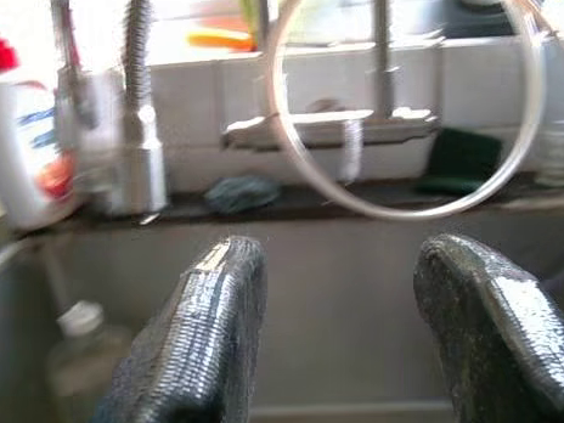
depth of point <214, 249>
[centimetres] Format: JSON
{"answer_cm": 8.7}

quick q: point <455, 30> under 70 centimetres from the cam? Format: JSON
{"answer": true}

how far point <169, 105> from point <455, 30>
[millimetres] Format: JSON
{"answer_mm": 283}

